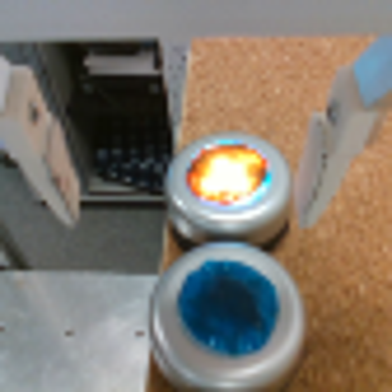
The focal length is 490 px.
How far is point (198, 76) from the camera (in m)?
0.373
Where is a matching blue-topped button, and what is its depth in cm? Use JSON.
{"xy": [231, 310], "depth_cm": 20.5}
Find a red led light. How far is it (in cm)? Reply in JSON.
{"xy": [235, 179], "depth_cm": 25.5}
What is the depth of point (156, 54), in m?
1.582
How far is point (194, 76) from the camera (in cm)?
37.3
